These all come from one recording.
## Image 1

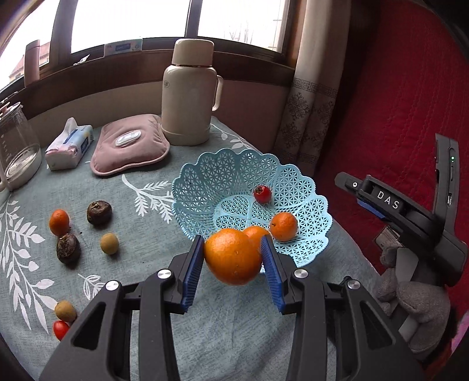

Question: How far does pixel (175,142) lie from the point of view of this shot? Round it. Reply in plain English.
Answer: 0.39 metres from the camera.

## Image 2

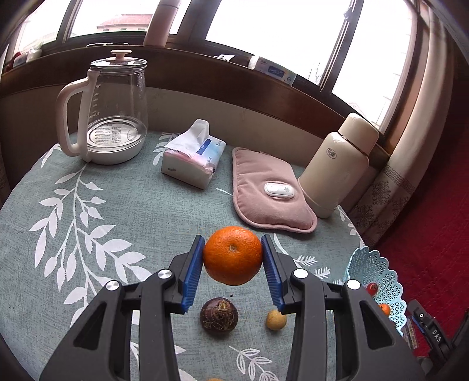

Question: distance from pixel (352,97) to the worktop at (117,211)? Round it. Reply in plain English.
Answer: It comes to 0.93 metres.

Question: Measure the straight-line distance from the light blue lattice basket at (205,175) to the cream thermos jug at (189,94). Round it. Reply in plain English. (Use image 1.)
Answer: About 0.19 metres apart.

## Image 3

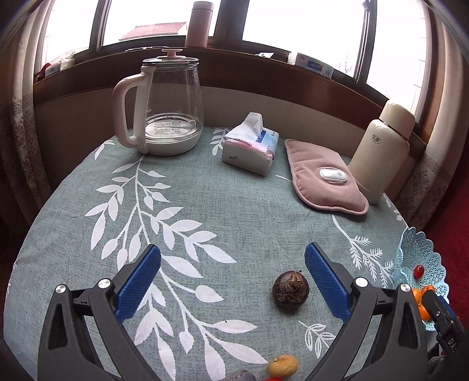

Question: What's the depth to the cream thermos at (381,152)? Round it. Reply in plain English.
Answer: That's 0.28 metres.

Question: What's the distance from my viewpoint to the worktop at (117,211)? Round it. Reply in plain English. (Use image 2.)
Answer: Its depth is about 0.22 metres.

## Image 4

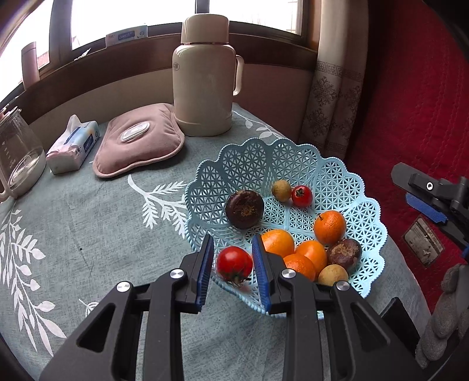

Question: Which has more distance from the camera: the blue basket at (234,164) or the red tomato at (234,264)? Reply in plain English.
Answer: The more distant is the blue basket.

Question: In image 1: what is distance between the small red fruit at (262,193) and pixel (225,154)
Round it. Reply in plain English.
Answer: I get 0.09 metres.

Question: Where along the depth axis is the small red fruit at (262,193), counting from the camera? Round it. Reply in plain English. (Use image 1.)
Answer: Approximately 0.28 metres.

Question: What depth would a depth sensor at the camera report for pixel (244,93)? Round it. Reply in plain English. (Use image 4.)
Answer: Looks like 0.61 metres.

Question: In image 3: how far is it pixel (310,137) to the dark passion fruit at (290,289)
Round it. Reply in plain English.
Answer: Somewhere around 0.51 metres.

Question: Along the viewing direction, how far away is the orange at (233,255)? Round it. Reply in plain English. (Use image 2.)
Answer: I'd estimate 0.10 metres.

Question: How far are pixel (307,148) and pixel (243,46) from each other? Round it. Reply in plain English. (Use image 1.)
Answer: I get 0.62 metres.

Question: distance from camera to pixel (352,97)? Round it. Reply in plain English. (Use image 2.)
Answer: Approximately 0.60 metres.

